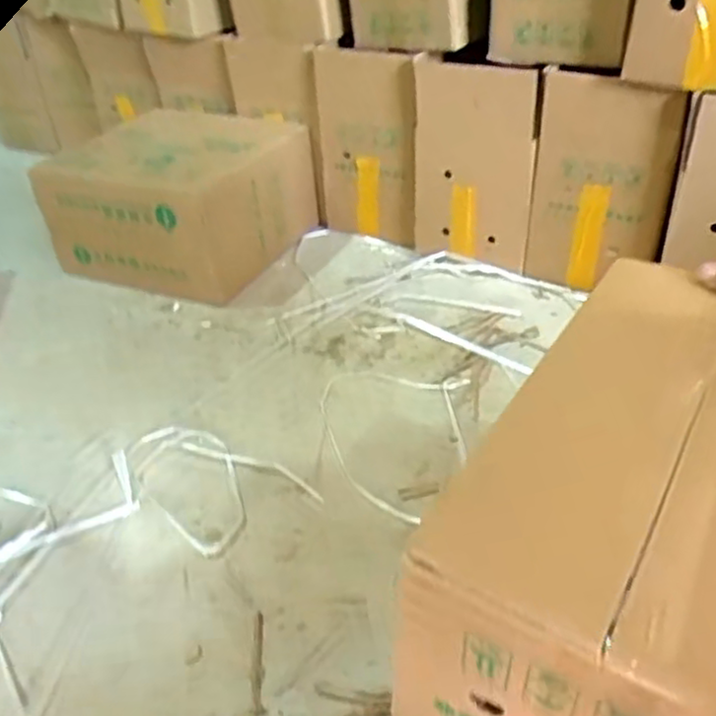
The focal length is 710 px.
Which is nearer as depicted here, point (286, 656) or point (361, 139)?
point (286, 656)

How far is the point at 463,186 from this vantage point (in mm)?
1163

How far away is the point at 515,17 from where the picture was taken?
101.5 cm

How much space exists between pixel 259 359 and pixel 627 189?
593 millimetres

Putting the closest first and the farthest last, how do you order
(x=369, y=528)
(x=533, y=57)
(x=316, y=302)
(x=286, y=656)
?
(x=286, y=656)
(x=369, y=528)
(x=533, y=57)
(x=316, y=302)

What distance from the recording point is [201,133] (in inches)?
47.81

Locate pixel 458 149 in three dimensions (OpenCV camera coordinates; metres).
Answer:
(0.155, -0.323, 1.104)

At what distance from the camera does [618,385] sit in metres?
0.444

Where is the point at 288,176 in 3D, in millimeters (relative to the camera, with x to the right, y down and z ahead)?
(-120, -313, 1225)

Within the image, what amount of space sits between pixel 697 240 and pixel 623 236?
0.373 ft

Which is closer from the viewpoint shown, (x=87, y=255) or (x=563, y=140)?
(x=563, y=140)

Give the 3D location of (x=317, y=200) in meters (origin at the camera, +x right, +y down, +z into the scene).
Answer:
(-0.075, -0.288, 1.302)

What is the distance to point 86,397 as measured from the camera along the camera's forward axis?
3.103 ft

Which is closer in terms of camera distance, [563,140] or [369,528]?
[369,528]

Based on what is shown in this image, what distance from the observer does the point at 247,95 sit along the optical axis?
4.195ft

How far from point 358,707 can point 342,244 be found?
0.890m

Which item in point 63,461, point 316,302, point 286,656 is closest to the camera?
point 286,656

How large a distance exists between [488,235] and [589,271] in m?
0.182

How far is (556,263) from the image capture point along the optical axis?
3.865ft

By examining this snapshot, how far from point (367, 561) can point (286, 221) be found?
2.362 ft

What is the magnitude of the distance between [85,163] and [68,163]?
0.090ft

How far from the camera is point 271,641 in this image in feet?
2.176

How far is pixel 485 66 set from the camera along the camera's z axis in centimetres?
104.4
